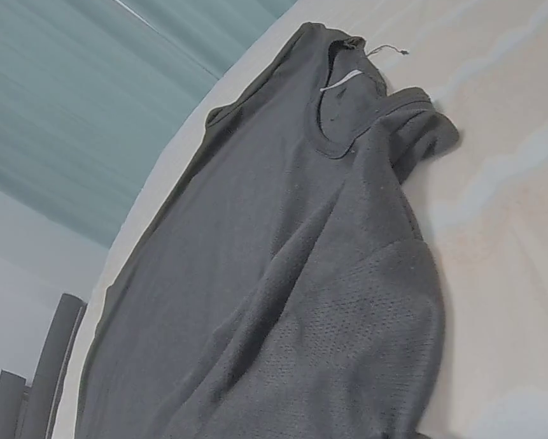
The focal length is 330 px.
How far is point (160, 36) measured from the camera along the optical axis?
1.578m

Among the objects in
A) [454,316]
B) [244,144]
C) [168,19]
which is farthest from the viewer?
[168,19]

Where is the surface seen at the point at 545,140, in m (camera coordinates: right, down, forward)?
(0.092, -0.032, 0.090)

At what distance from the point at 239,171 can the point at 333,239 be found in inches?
8.08

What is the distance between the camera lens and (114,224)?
261.3cm

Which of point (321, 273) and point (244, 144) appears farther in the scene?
point (244, 144)

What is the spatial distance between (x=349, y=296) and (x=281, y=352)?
1.60 inches

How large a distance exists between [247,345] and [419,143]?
119 millimetres

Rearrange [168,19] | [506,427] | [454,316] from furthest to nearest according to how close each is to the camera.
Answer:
[168,19] > [454,316] > [506,427]

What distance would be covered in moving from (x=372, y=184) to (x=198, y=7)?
170.9 centimetres

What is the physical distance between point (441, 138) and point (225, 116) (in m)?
0.356

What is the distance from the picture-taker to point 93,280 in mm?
2729

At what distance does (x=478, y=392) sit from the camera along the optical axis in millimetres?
69

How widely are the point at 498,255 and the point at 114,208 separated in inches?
106.99

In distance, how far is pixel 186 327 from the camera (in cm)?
24.1

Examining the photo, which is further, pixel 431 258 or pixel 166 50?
pixel 166 50

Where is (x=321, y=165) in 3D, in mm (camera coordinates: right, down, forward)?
(26, -31, 189)

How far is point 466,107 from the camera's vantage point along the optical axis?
13.2 cm

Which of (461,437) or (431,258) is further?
(431,258)

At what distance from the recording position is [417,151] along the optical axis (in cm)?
13.1

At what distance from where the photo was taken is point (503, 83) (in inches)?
4.74

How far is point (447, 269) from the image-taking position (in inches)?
3.85

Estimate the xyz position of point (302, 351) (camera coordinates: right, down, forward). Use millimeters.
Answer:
(9, 49, 118)
